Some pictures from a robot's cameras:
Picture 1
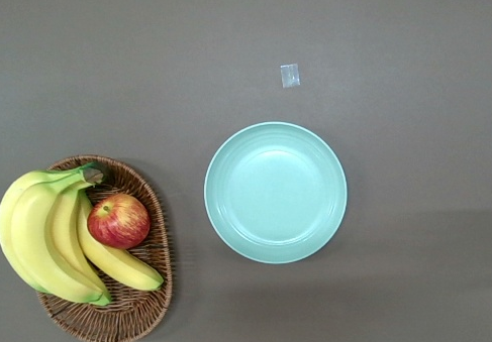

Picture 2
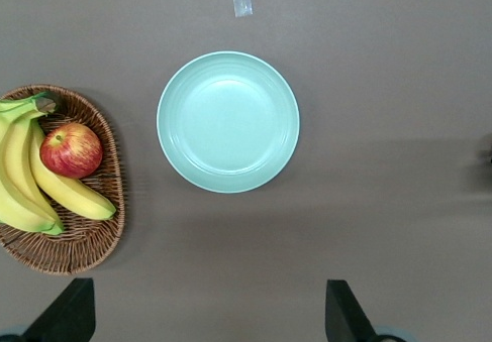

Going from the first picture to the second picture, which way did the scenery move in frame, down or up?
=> up
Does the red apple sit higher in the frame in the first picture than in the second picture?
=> no
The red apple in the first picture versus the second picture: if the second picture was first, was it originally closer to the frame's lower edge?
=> no
